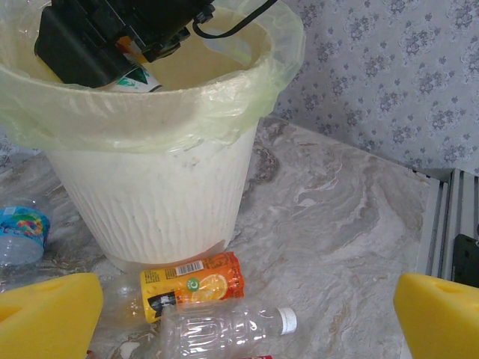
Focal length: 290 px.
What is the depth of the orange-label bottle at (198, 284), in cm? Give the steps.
Physical size ≈ 11.9 cm
Edges: (142, 297), (241, 275)
Apparent size = sqrt((241 - 142)^2 + (297 - 275)^2) = 101 px
Distance from the camera = focal length * physical size / apparent size = 290 * 11.9 / 101 = 34.2 cm
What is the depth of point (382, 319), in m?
0.401
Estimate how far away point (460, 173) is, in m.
0.653
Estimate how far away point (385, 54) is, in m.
0.614
